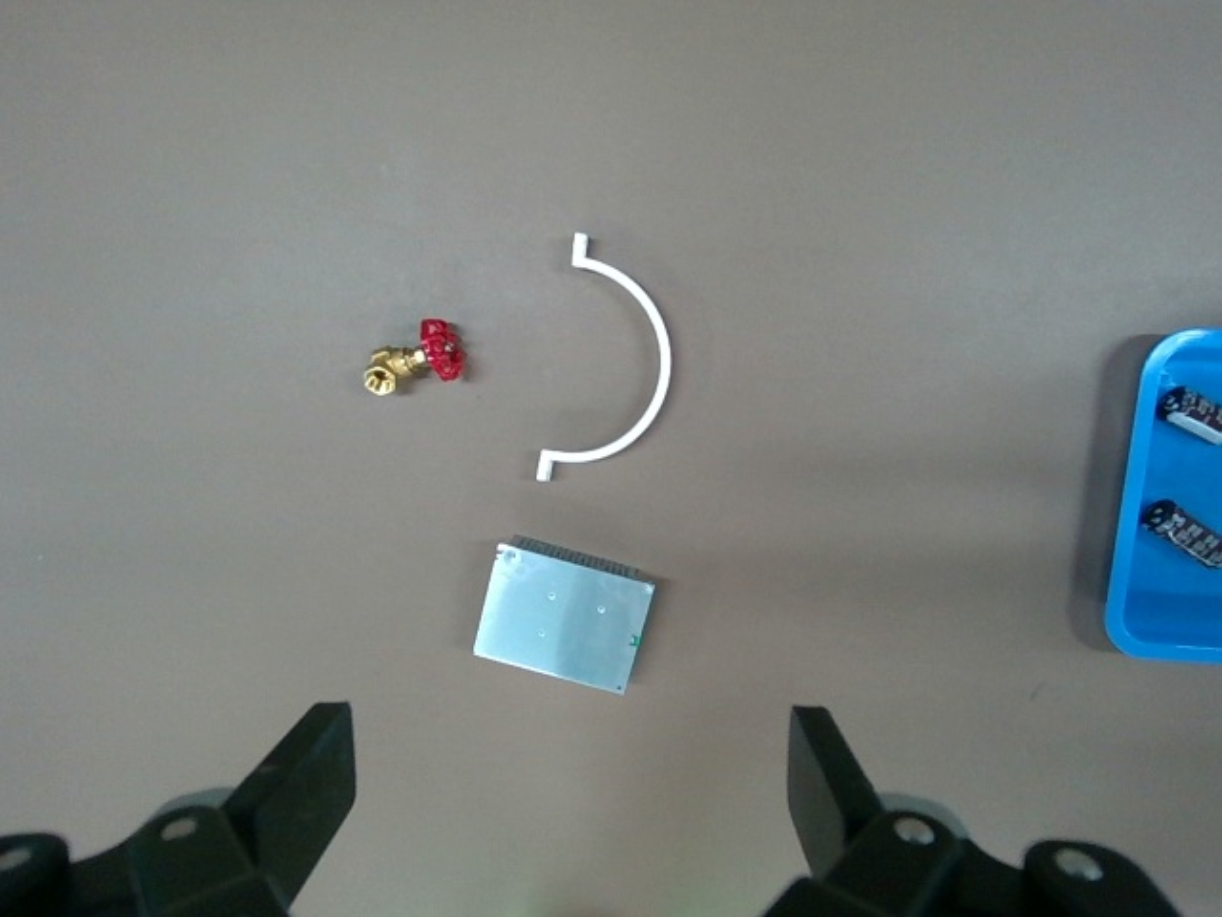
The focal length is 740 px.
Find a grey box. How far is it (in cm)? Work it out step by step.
Location: (566, 610)
Opposite edges: (488, 593), (641, 634)
Apparent size = sqrt((641 - 488)^2 + (634 - 593)^2) = 158 px
Real size: about 12.9 cm
Depth = focal length * real size / apparent size = 740 * 12.9 / 158 = 60.4 cm
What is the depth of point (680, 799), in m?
0.664
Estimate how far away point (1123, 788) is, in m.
0.644
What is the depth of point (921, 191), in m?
0.577
